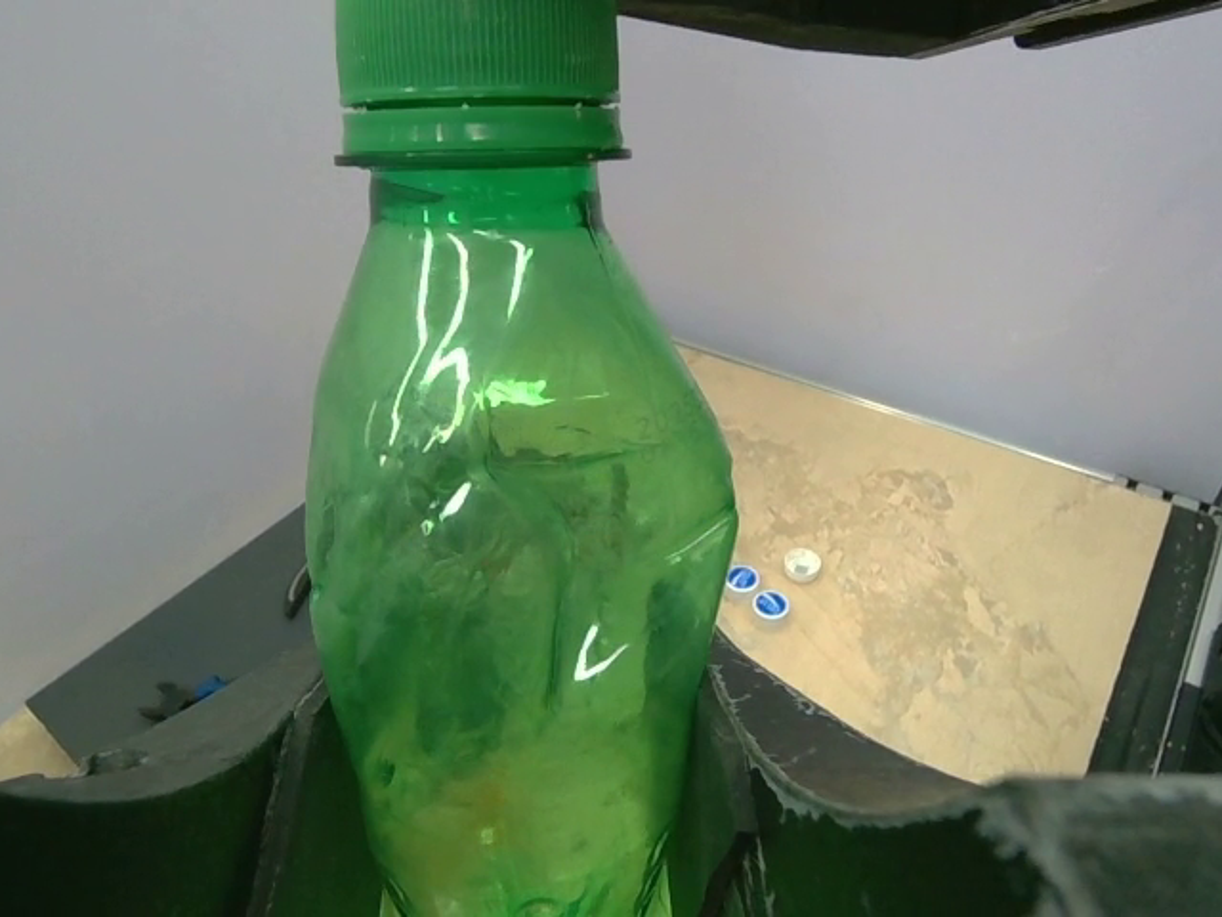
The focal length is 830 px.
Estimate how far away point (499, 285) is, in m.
0.089
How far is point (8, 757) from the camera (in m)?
0.635
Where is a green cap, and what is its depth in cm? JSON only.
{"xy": [478, 50], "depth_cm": 8.4}
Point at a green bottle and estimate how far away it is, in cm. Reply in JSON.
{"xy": [520, 553], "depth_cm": 9.0}
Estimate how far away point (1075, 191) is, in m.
0.698
